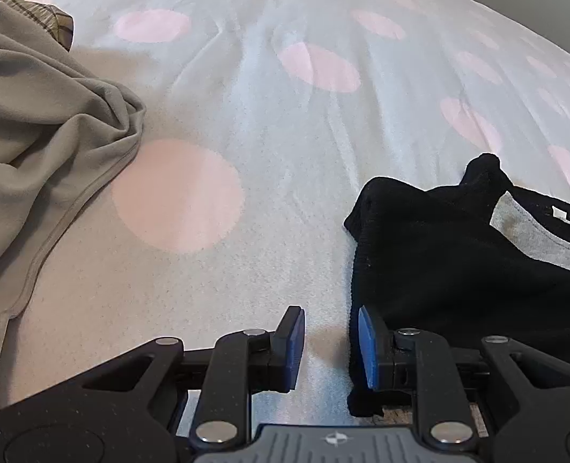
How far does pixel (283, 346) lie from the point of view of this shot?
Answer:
106 millimeters
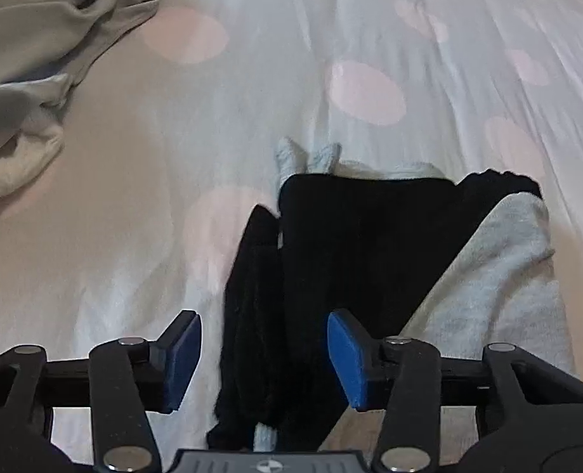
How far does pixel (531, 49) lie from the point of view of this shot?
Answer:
536 millimeters
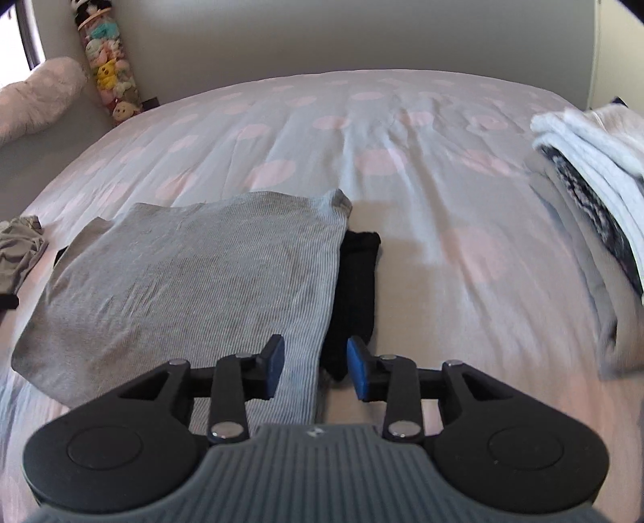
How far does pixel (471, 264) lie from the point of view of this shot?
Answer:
244 millimeters
